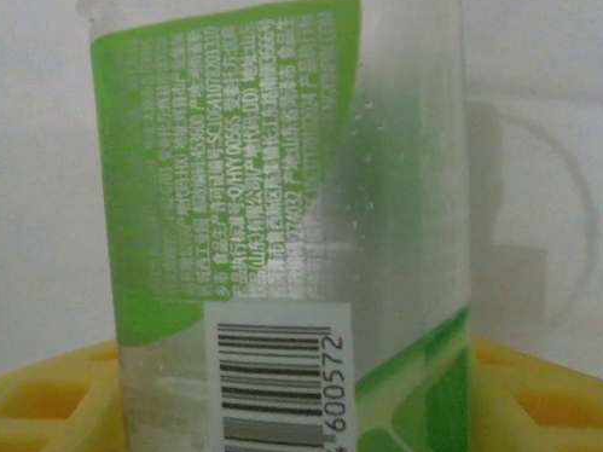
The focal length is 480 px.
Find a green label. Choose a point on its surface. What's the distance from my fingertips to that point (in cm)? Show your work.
Where the fingertips would meet: pixel (301, 354), depth ≈ 9.4 cm
Green label: pixel (222, 106), depth ≈ 5.6 cm
Forward = object depth - fingertip depth = 5.6 - 9.4 = -3.8 cm
Right of the fingertips ≈ -1.0 cm
Down from the fingertips ≈ -4.3 cm
Straight-line distance = sqrt(forward^2 + right^2 + down^2) = sqrt((-3.8)^2 + (-1.0)^2 + (-4.3)^2) = 5.8 cm
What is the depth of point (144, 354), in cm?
6.1
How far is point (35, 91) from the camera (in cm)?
13.0
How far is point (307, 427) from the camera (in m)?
0.06
